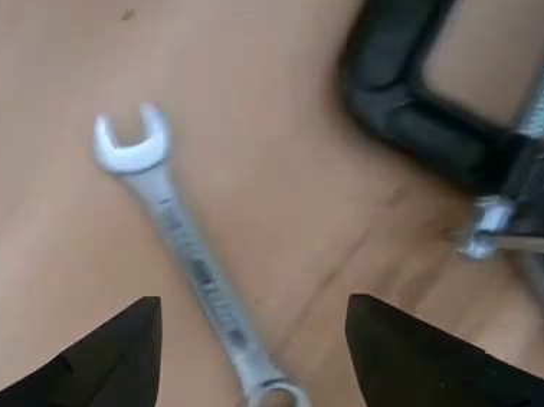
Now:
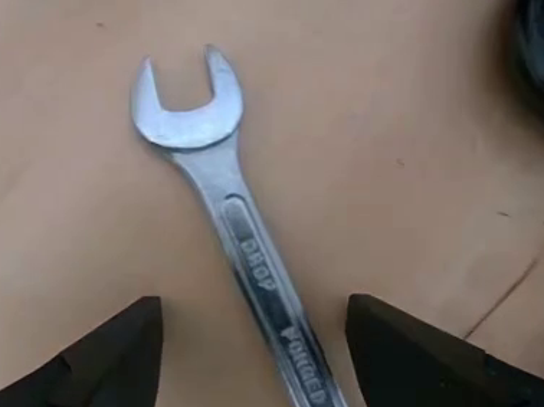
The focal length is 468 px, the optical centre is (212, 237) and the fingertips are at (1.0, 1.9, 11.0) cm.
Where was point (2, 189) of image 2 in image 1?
[11, 208]
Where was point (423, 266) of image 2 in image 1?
[297, 235]
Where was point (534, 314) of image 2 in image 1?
[371, 262]
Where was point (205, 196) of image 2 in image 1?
[146, 203]
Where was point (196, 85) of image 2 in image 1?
[136, 128]
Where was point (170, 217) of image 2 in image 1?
[124, 219]
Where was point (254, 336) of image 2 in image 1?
[185, 291]
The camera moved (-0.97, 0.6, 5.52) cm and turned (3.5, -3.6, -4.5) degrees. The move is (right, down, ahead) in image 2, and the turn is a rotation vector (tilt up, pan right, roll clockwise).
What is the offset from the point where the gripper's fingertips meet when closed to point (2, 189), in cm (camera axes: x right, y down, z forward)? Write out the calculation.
In image 1: (11, 208)
Lens distortion: small
Without the rotation = (11, 208) rotated by (-3.5, 3.6, 4.5) degrees = (47, 223)
Parallax in x = 47 - 2 = 45 px
Pixels from centre = 47 - 212 = -165 px
Depth = (focal length * move right - pixels from centre * move ahead) / parallax = (468 * (-0.97) - (-165) * 5.52) / 45 = (-453.96 - (-910.8)) / 45 = 456.84 / 45 = 10.2 cm
Right of the camera = (x - centre x) * depth / focal length = (2 - 212) * 10.2 / 468 = -4.6 cm
Down from the camera = (y - centre y) * depth / focal length = (189 - 237) * 10.2 / 468 = -1.0 cm
Offset = (right, down, depth) - fingertips = (-4.6, -1.0, 10.2) - (1.0, 1.9, 11.0) = (-5.6, -2.9, -0.8) cm
Between the fingers? no
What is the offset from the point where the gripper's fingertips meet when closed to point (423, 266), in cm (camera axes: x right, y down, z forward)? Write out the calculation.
In image 1: (297, 235)
Lens distortion: small
Without the rotation = (297, 235) rotated by (-3.5, 3.6, 4.5) degrees = (327, 272)
Parallax in x = 327 - 423 = -96 px
Pixels from centre = 327 - 212 = 115 px
Depth = (focal length * move right - pixels from centre * move ahead) / parallax = (468 * (-0.97) - 115 * 5.52) / (-96) = (-453.96 - 634.8) / (-96) = -1088.76 / (-96) = 11.3 cm
Right of the camera = (x - centre x) * depth / focal length = (423 - 212) * 11.3 / 468 = 5.1 cm
Down from the camera = (y - centre y) * depth / focal length = (266 - 237) * 11.3 / 468 = 0.7 cm
Offset = (right, down, depth) - fingertips = (5.1, 0.7, 11.3) - (1.0, 1.9, 11.0) = (4.1, -1.2, 0.3) cm
Between the fingers? maybe
